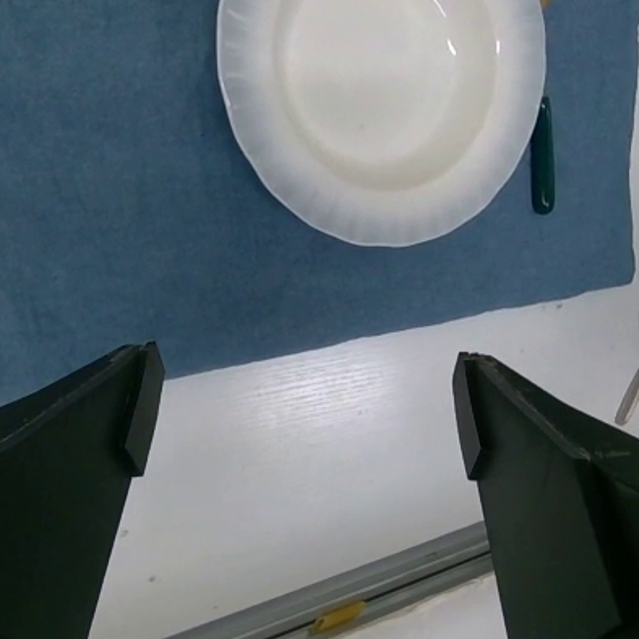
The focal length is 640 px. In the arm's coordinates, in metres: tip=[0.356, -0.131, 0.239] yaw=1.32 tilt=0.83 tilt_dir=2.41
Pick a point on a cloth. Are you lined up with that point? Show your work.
Cloth: pixel (111, 221)
Where the gripper would land if lowered straight down: (136, 262)
Offset right in the picture ≈ -0.013 m
Offset up in the picture ≈ 0.022 m
Picture right, in the arm's axes = (cos(yaw), sin(yaw)) = (cos(1.32), sin(1.32)) = (0.248, 0.969)
Picture up, in the arm's axes = (-sin(yaw), cos(yaw)) = (-0.969, 0.248)
Move = offset right × picture right + offset up × picture up = -0.013 × (0.248, 0.969) + 0.022 × (-0.969, 0.248) = (-0.025, -0.007) m
New position = tip + move = (0.356, -0.131) + (-0.025, -0.007) = (0.331, -0.138) m
Distance to move = √((-0.025)² + (-0.007)²) = 0.026 m
Lined up (within 0.02 m)? 0.026 ≥ 0.02, so no
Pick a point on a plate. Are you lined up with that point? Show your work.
Plate: pixel (381, 31)
Where the gripper would land if lowered straight down: (136, 262)
Offset right in the picture ≈ 0.144 m
Offset up in the picture ≈ 0.132 m
Picture right, in the arm's axes = (cos(yaw), sin(yaw)) = (cos(1.32), sin(1.32)) = (0.248, 0.969)
Picture up, in the arm's axes = (-sin(yaw), cos(yaw)) = (-0.969, 0.248)
Move = offset right × picture right + offset up × picture up = 0.144 × (0.248, 0.969) + 0.132 × (-0.969, 0.248) = (-0.092, 0.172) m
New position = tip + move = (0.356, -0.131) + (-0.092, 0.172) = (0.264, 0.041) m
Distance to move = √((-0.092)² + 0.172²) = 0.195 m
Lined up (within 0.02 m)? 0.195 ≥ 0.02, so no
